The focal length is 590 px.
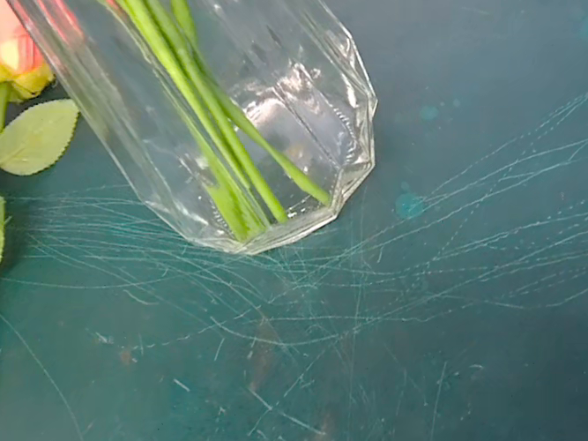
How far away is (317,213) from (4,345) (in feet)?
0.573

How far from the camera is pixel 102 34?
185 millimetres

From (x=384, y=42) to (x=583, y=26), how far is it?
0.323 feet

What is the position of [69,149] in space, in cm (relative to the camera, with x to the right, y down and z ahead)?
(-12.9, -4.0, 36.7)

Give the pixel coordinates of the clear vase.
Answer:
(217, 75)

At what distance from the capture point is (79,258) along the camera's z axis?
323mm

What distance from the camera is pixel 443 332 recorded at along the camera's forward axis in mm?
228

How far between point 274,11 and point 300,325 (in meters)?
0.119

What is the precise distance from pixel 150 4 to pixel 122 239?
15.9 centimetres

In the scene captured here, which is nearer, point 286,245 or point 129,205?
point 286,245

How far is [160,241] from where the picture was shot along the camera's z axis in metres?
0.307

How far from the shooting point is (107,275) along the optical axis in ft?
1.018

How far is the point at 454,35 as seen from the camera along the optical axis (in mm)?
292

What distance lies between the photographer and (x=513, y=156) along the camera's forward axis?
0.249 metres

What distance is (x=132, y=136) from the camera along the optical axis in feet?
0.727

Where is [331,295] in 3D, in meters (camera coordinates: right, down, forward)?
(0.017, 0.029, 0.255)

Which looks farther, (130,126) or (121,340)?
(121,340)

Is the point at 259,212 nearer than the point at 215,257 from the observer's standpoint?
Yes
